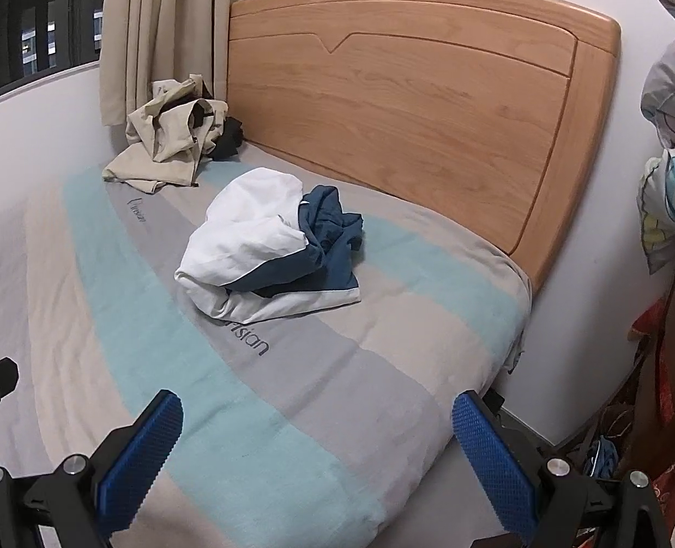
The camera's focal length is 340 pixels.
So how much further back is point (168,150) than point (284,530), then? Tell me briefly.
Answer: Subtracting the depth of point (284,530) from that of point (168,150) gives 61.6 centimetres.
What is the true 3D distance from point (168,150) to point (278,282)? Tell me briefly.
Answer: Going straight from point (168,150) to point (278,282) covers 71.1 centimetres.
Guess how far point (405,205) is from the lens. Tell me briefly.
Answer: Looking through the camera, point (405,205) is about 73.9 centimetres away.
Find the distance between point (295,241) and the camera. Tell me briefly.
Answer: In this image, the depth of point (295,241) is roughly 37.8 centimetres.
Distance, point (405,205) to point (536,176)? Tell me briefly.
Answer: Taking depth into account, point (405,205) and point (536,176) are 30.4 centimetres apart.
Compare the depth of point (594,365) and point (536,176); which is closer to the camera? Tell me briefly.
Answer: Of point (594,365) and point (536,176), the shallower in depth is point (536,176).
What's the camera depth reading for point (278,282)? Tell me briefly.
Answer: Measured from the camera, point (278,282) is 42.6 centimetres away.
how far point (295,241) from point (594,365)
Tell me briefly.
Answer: Straight-line distance, point (295,241) to point (594,365): 75.2 centimetres.
